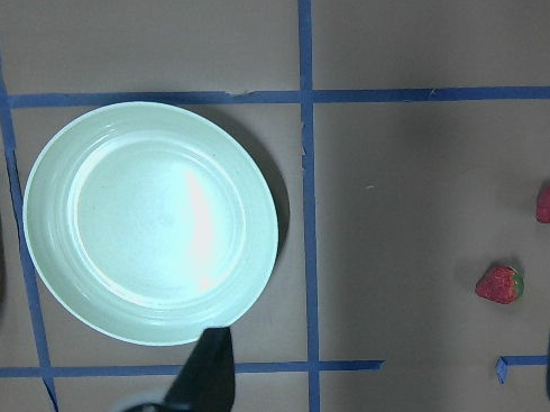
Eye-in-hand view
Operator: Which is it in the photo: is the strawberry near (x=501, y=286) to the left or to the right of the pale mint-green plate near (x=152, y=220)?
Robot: Right
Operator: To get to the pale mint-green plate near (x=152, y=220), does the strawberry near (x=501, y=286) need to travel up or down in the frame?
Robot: Up
